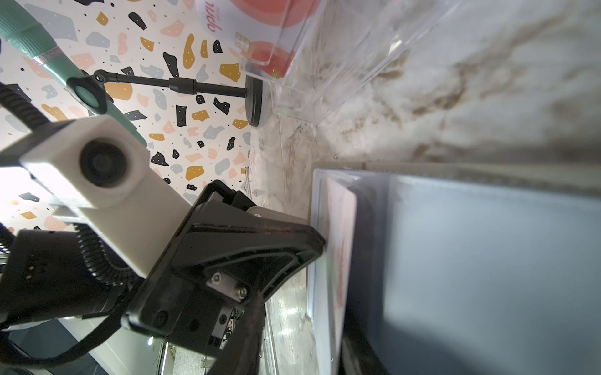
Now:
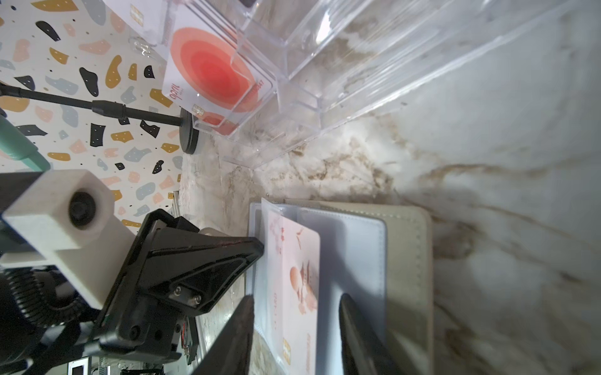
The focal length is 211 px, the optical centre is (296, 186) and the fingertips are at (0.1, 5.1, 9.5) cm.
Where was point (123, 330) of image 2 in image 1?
[147, 313]
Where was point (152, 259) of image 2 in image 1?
[192, 235]
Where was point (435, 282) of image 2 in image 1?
out of view
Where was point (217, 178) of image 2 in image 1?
[278, 146]
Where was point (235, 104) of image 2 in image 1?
[284, 12]
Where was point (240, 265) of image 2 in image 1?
[290, 262]
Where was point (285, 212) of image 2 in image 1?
[360, 183]
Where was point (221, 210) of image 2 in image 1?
[282, 182]
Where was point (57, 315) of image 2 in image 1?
[116, 274]
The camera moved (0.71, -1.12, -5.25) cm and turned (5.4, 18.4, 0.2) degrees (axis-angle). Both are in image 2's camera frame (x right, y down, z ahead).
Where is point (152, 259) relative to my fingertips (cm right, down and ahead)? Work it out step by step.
Same point in image 1: (192, 235)
Lens distortion: small
Without the rotation = (192, 235) rotated by (-5.4, -18.4, -0.2) degrees = (82, 274)
Disparity in x = 82 - 152 = -70 px
Pixels from centre = 82 - 296 = -214 px
Depth = (focal length * move right - pixels from centre * move ahead) / disparity = (211 * 0.71 - (-214) * (-5.25)) / (-70) = (149.81 - 1123.5) / (-70) = -973.69 / (-70) = 13.9 cm
Right of the camera ~ -9.5 cm
Down from the camera ~ 4.5 cm
Offset = (right, down, depth) - fingertips = (-9.5, 4.5, 13.9) - (0.1, 5.1, 9.5) = (-9.6, -0.6, 4.4) cm
Between the fingers? no
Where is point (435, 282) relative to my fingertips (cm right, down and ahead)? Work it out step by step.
Same point in image 1: out of view, so can't triangulate
Estimated depth ~ 7.8 cm
Right of the camera ~ 5.1 cm
Down from the camera ~ 3.3 cm
Offset = (right, down, depth) - fingertips = (5.1, 3.3, 7.8) - (0.1, 5.1, 9.5) = (5.0, -1.8, -1.7) cm
Between the fingers? no
